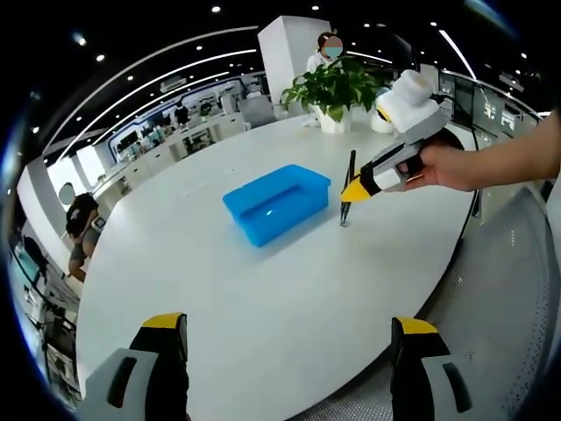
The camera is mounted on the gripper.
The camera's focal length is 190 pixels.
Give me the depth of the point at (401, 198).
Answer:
Around 12.8 inches
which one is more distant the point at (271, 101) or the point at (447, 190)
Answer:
The point at (271, 101)
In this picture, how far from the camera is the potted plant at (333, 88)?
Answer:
Around 18.8 inches
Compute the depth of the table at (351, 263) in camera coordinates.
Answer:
Around 9.6 inches
